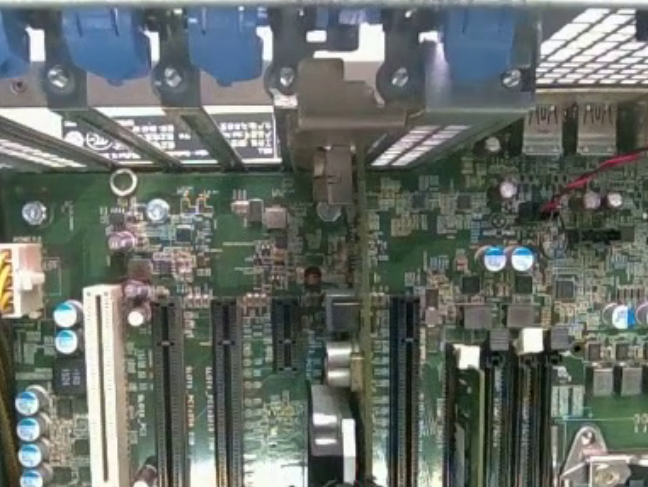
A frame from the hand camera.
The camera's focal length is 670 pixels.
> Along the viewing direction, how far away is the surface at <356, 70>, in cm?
12.4 cm
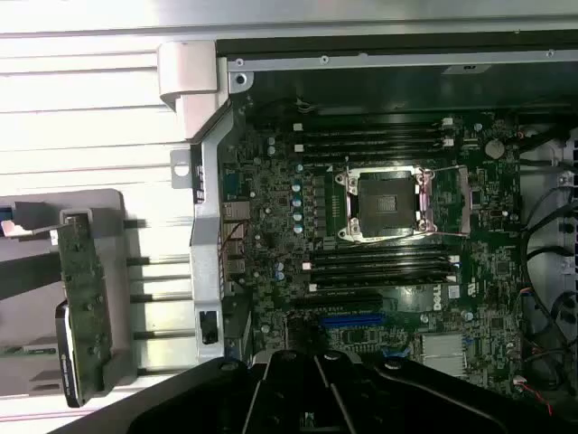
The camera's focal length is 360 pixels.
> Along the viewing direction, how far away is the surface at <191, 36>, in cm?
36.5 cm
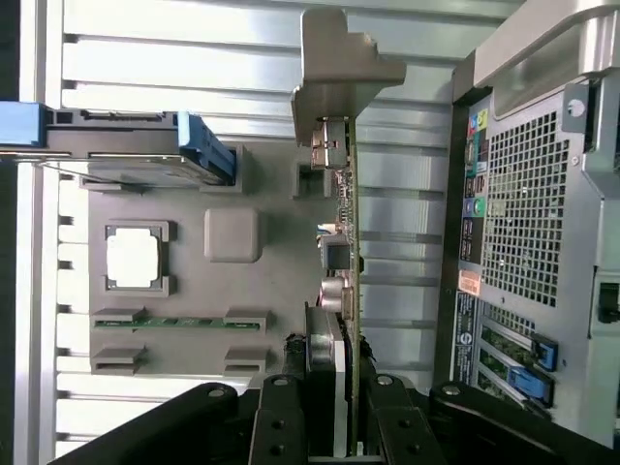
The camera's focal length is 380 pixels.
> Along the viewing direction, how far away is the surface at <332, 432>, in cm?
11.8 cm
